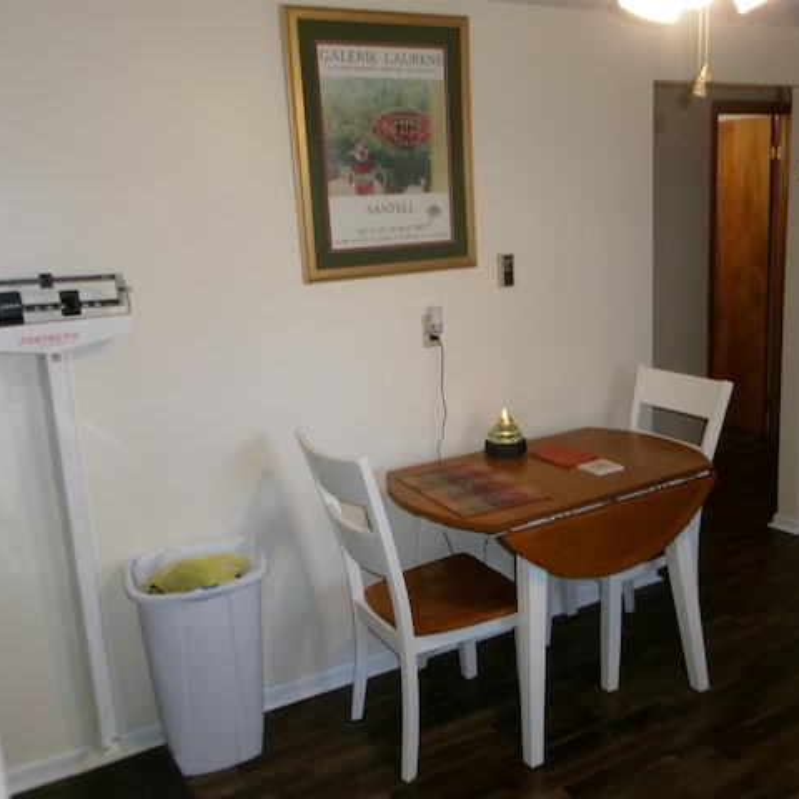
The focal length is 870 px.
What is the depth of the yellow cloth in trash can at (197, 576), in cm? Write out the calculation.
Edge pixels: (145, 583), (249, 566)
Real span ≈ 28.6 cm
Apparent span = √((249 - 145)² + (583 - 566)²) = 105 px
Distance from the camera = focal length × real span / apparent span = 870 × 28.6 / 105 = 237.0 cm
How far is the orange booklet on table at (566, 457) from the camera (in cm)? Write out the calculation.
Edge pixels: (530, 453), (595, 457)
Real span ≈ 20.7 cm
Apparent span = √((595 - 530)² + (457 - 453)²) = 65 px
Distance from the camera = focal length × real span / apparent span = 870 × 20.7 / 65 = 277.1 cm
